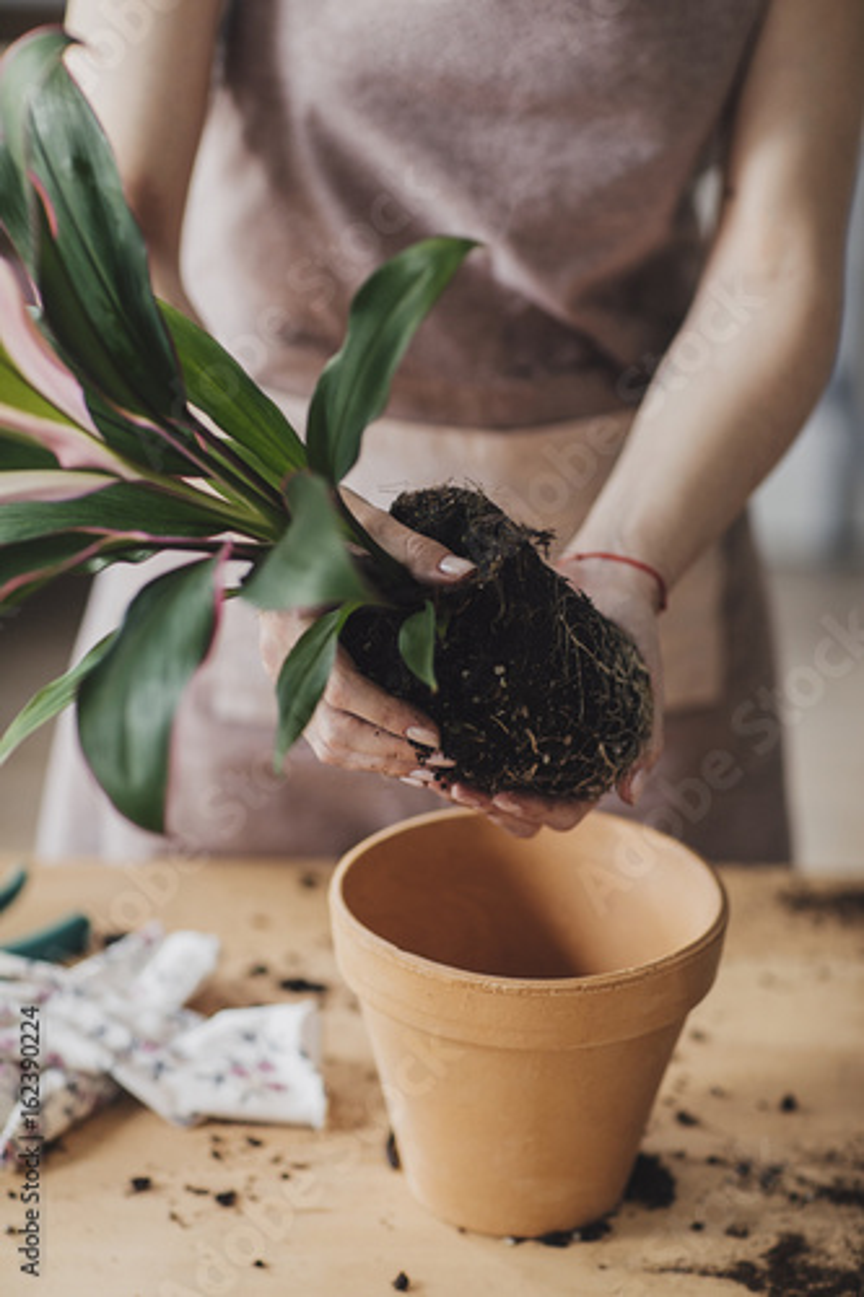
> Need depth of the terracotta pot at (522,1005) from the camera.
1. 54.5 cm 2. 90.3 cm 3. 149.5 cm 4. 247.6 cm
2.
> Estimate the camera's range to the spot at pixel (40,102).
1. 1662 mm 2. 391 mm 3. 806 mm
3.
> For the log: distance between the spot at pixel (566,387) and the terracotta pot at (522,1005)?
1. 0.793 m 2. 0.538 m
2.
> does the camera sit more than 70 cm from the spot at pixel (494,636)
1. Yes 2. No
1.
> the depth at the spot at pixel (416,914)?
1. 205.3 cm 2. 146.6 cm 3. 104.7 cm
3.
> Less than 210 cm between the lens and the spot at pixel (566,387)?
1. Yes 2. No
1.
